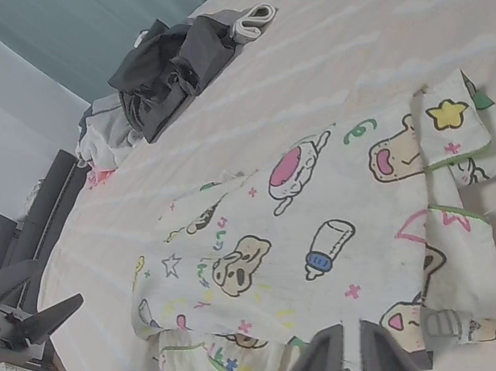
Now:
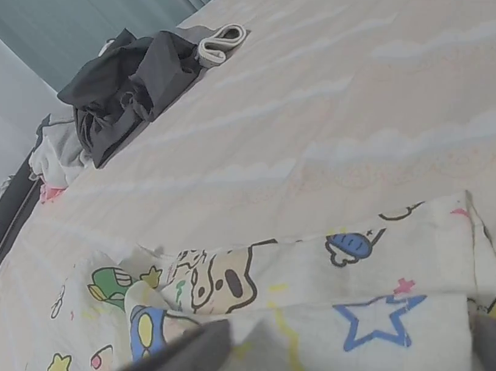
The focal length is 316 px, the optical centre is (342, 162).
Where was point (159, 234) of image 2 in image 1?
[239, 165]
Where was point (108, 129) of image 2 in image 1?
[158, 107]
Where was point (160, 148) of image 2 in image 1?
[218, 111]
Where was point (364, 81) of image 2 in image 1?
[391, 31]
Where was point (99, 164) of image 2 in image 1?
[152, 139]
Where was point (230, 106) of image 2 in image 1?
[279, 67]
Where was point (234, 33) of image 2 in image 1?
[264, 11]
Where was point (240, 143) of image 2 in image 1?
[298, 89]
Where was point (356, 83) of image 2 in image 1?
[385, 33]
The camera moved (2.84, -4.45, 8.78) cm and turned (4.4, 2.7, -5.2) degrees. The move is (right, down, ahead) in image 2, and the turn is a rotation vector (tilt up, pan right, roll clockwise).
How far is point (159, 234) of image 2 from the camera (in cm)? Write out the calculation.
In image 1: (239, 165)
Lens distortion: too large to triangulate
Depth ≈ 25.0 cm
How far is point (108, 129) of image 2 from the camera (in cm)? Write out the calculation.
In image 1: (158, 107)
Lens distortion: too large to triangulate
Depth ≈ 48.3 cm
